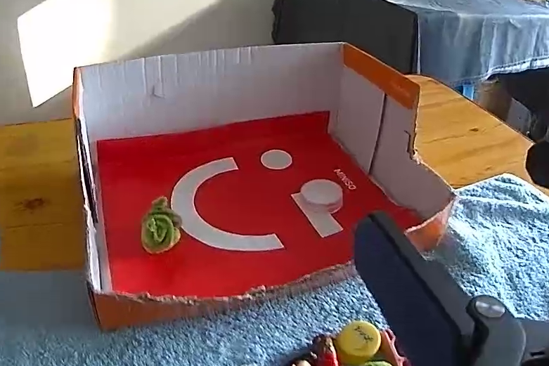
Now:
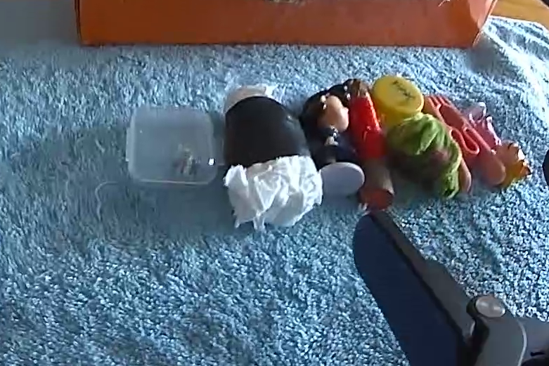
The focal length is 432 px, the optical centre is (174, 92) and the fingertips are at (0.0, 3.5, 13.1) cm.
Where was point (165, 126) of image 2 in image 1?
out of view
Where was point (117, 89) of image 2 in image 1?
out of view
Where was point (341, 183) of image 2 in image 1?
out of view
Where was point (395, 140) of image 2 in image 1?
out of view
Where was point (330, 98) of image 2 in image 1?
[300, 365]
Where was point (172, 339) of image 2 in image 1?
out of view
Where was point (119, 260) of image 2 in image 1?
out of view
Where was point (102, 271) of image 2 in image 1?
out of view
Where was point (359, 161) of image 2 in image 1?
out of view
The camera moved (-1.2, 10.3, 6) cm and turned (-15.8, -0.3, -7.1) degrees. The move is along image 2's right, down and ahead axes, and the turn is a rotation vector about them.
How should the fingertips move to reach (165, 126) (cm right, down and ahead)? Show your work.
Match in image 1: out of view, so can't triangulate
Depth by eye ≈ 18.9 cm
Right of the camera = (x − centre x) × depth / focal length = (165 − 174) × 18.9 / 432 = -0.4 cm
Down from the camera = (y − centre y) × depth / focal length = (126 − 92) × 18.9 / 432 = 1.5 cm
From the fingertips = (right, down, depth) − fingertips = (-0.4, 1.5, 18.9) − (0.0, 3.5, 13.1) = (-0.4, -2.0, 5.8) cm
If I closed now, would that point be between the fingertips? no
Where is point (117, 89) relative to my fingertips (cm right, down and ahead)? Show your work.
Match in image 1: out of view, so can't triangulate
Depth by eye ≈ 20.5 cm
Right of the camera = (x − centre x) × depth / focal length = (117 − 174) × 20.5 / 432 = -2.7 cm
Down from the camera = (y − centre y) × depth / focal length = (89 − 92) × 20.5 / 432 = -0.1 cm
From the fingertips = (right, down, depth) − fingertips = (-2.7, -0.1, 20.5) − (0.0, 3.5, 13.1) = (-2.7, -3.6, 7.4) cm
If I closed now, would that point be between the fingertips? no
